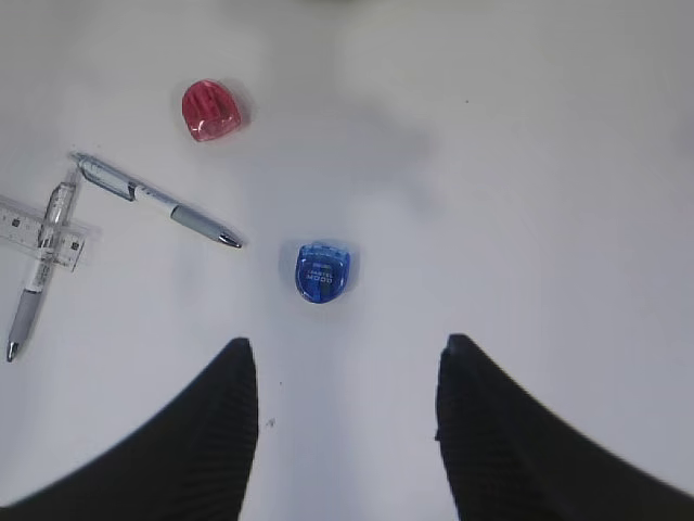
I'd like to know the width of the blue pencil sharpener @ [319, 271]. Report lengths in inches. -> I'd put it at 1.5 inches.
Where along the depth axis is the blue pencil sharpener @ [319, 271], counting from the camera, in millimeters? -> Maybe 371 millimeters.
